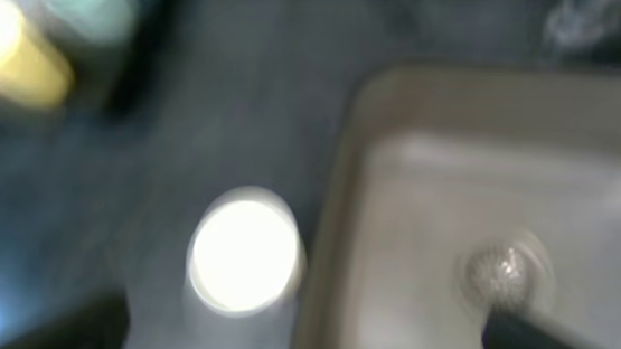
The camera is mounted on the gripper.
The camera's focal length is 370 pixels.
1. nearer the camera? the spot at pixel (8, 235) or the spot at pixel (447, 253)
The spot at pixel (447, 253)
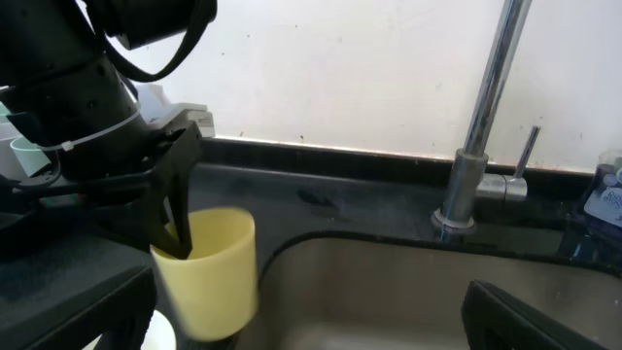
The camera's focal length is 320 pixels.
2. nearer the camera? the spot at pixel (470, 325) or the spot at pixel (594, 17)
The spot at pixel (470, 325)
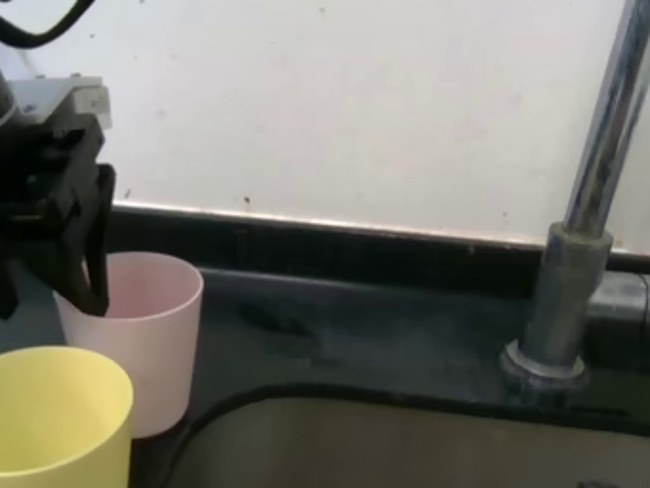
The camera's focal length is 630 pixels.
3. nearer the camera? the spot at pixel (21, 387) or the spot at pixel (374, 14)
The spot at pixel (21, 387)
